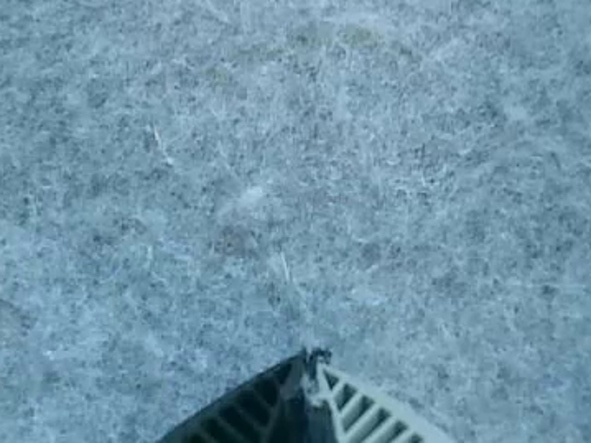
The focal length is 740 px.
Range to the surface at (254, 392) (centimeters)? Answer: 11.6
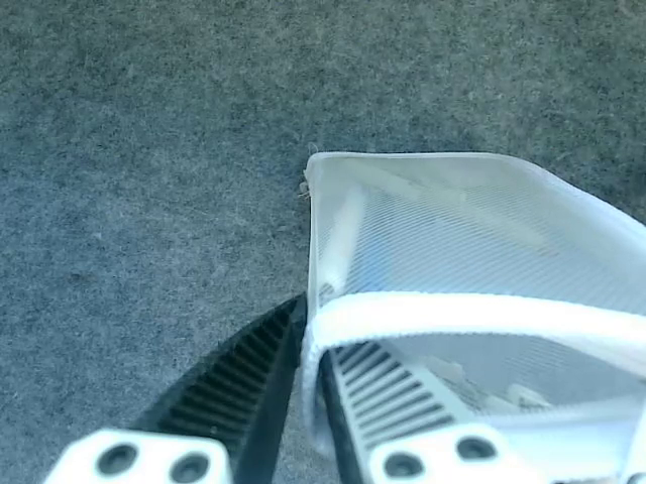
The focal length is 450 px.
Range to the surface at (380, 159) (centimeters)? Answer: 27.9
